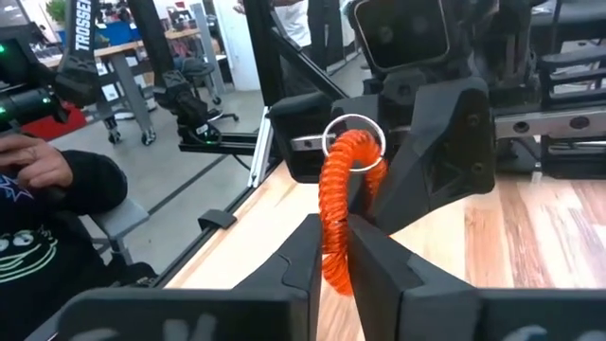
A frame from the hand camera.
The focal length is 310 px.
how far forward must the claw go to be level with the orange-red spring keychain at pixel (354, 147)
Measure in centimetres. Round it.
2 cm

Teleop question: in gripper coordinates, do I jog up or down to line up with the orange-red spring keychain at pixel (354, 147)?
up

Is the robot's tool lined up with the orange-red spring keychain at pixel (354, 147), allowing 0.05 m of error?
yep

